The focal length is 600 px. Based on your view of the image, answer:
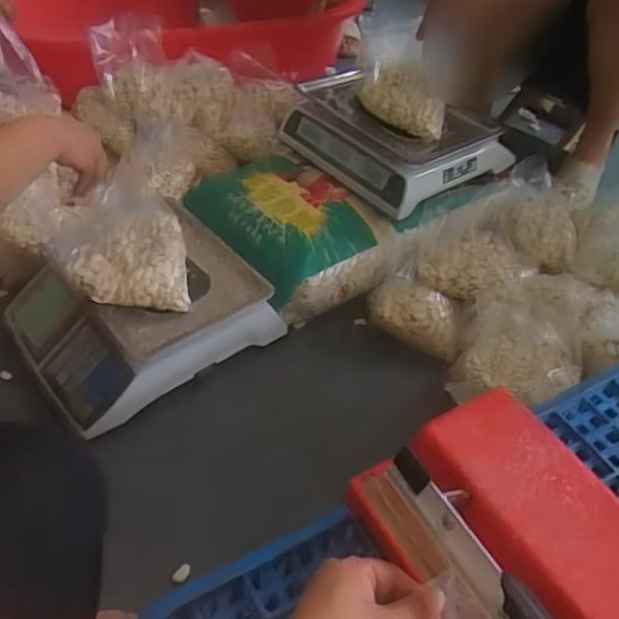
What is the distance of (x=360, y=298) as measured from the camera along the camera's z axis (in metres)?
1.058

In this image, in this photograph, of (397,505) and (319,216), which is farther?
(319,216)

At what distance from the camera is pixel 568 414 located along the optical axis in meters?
0.565

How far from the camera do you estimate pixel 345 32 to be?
1.740 metres

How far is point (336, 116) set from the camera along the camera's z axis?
1065 mm

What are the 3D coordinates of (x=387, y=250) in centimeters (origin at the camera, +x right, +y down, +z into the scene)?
(13.7, -10.4, 105.1)

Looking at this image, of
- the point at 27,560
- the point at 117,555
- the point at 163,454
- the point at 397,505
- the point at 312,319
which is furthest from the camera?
the point at 312,319

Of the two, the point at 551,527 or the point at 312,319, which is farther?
the point at 312,319

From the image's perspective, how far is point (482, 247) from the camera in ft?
3.465

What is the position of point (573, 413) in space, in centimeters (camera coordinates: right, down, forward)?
(25.0, 9.9, 56.6)

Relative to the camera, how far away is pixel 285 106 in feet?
4.429

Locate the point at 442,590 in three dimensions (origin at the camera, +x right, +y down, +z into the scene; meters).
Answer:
(0.086, 0.181, 0.385)

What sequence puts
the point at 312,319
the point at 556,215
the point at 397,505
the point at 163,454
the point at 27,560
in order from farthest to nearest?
the point at 556,215 > the point at 312,319 > the point at 163,454 > the point at 397,505 > the point at 27,560

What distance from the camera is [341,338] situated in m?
1.009

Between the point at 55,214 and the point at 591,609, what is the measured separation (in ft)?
3.158

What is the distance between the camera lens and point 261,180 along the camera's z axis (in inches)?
42.92

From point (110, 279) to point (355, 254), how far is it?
39.4 centimetres

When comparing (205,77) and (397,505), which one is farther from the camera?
(205,77)

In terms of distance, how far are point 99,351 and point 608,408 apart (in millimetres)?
664

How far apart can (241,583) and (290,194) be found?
745mm

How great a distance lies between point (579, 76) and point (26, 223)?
53.45 inches

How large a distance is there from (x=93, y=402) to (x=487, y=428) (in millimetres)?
592

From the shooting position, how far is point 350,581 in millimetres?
360
